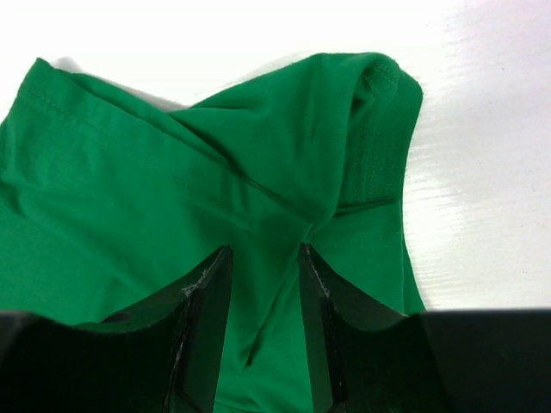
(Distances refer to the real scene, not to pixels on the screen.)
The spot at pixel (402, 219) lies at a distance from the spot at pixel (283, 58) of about 4.0 inches.
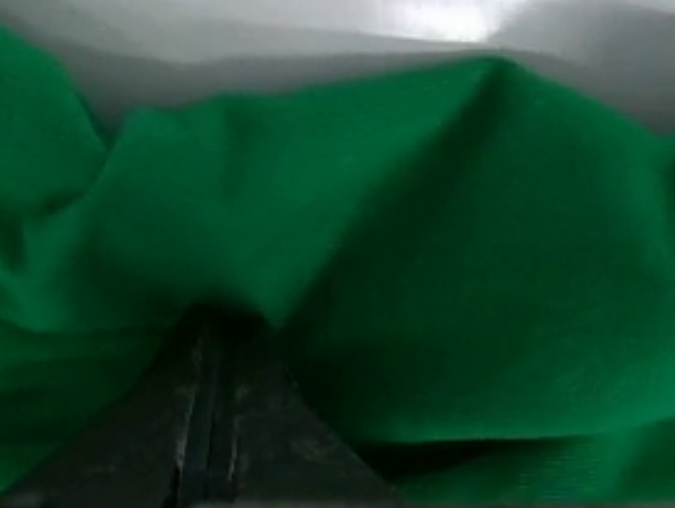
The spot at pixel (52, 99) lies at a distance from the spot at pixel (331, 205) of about 1.4 inches.
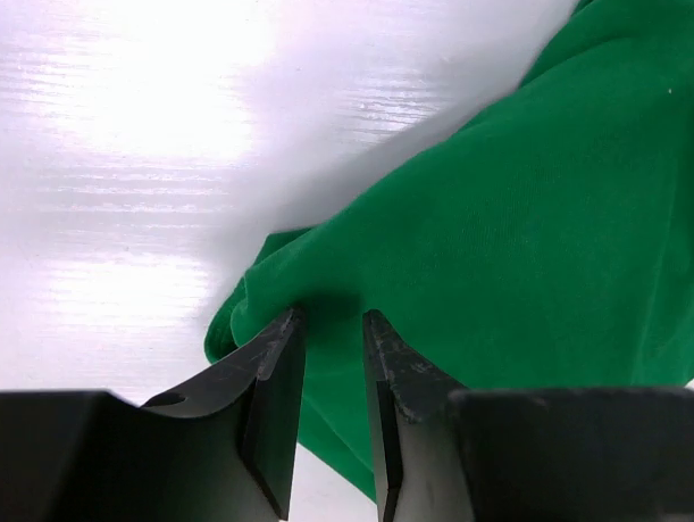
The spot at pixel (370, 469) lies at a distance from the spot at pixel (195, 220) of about 5.2 inches.
